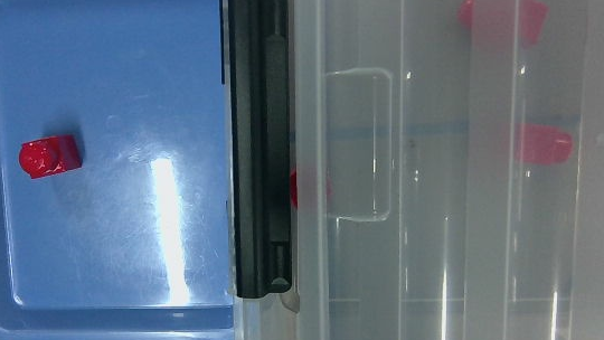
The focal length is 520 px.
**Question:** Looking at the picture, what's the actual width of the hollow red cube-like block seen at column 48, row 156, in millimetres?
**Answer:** 30 mm

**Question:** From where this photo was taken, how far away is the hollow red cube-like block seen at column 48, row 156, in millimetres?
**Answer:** 422 mm

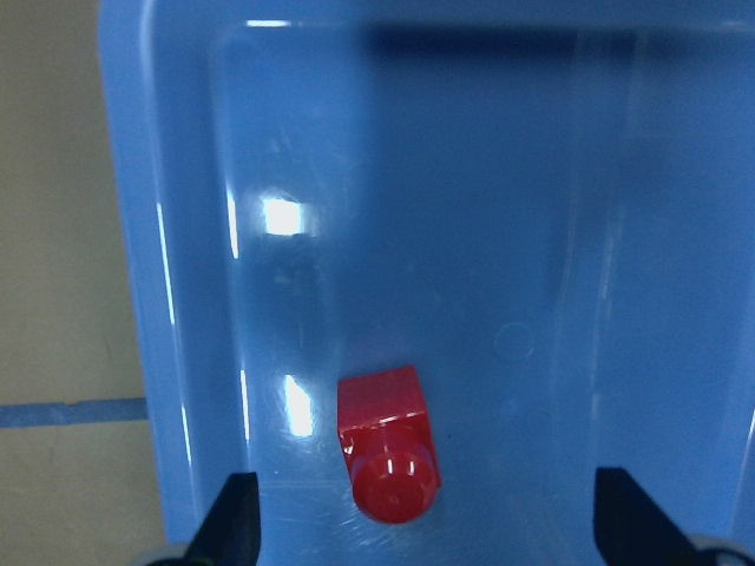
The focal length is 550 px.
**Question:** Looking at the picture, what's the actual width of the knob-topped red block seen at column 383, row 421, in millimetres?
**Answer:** 29 mm

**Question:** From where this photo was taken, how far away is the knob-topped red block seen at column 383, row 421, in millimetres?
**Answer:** 182 mm

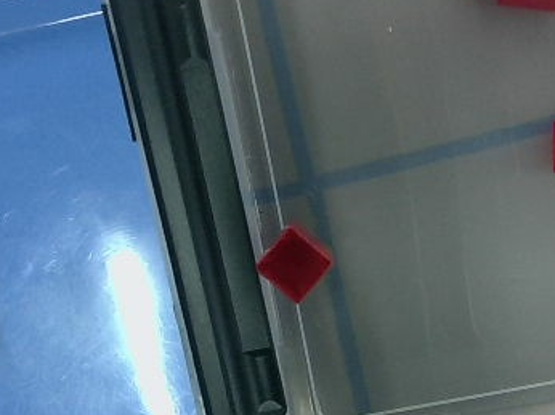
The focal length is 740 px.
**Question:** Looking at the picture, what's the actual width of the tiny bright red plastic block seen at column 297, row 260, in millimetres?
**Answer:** 31 mm

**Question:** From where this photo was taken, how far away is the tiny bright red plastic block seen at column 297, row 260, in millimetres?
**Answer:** 403 mm

